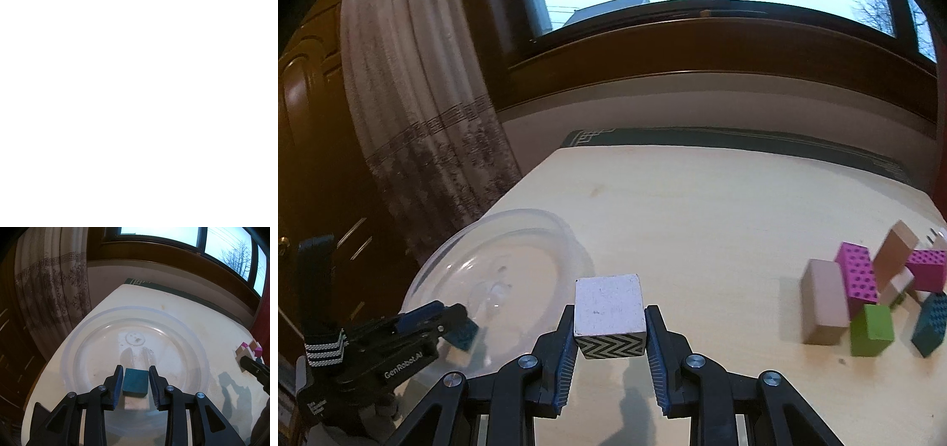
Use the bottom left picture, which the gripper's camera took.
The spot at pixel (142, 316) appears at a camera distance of 0.24 metres.
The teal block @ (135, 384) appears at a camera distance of 0.11 metres.
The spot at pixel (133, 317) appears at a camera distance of 0.24 metres.
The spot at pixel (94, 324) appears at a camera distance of 0.20 metres.
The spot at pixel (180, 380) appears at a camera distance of 0.15 metres.
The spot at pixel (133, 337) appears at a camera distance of 0.20 metres.
